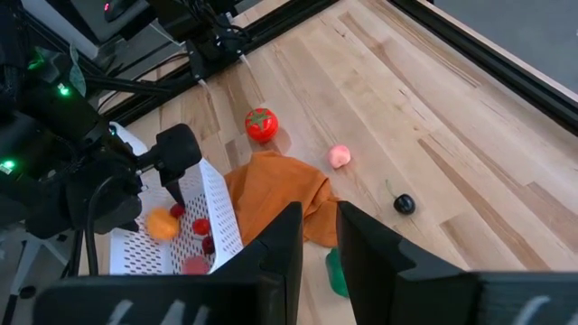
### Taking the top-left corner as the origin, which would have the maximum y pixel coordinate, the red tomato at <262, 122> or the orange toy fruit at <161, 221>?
The orange toy fruit.

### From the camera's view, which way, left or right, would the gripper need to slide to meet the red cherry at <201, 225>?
Left.

